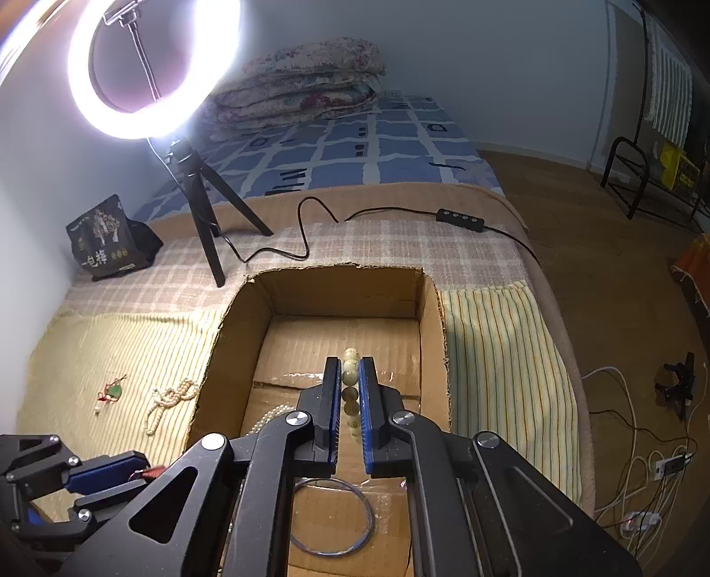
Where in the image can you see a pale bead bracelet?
[350, 377]

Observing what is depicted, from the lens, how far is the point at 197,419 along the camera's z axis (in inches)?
6.50

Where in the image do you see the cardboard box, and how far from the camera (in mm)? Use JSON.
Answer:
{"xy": [337, 289], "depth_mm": 247}

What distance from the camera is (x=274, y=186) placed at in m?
0.531

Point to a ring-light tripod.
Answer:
[199,213]

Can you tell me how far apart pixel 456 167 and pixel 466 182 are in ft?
0.232

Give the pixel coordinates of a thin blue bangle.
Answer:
(333, 517)

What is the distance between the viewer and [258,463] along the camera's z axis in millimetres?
56

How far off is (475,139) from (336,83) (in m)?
0.913

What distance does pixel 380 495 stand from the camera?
0.162m

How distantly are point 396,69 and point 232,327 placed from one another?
56.35 inches

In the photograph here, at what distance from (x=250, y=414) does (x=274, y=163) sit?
0.610 m

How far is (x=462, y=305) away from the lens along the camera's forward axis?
0.260m

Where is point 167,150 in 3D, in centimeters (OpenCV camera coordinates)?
(-22.8, -18.1, 25.1)

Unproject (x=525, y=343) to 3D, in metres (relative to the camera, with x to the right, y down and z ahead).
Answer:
(0.167, 0.047, 0.218)

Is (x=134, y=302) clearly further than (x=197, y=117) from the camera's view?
No

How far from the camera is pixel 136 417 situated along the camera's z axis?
0.220 metres

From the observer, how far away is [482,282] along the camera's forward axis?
280mm

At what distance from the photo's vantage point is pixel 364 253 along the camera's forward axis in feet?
1.097

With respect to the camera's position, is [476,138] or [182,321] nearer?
[182,321]

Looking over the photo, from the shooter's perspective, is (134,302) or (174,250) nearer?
(134,302)
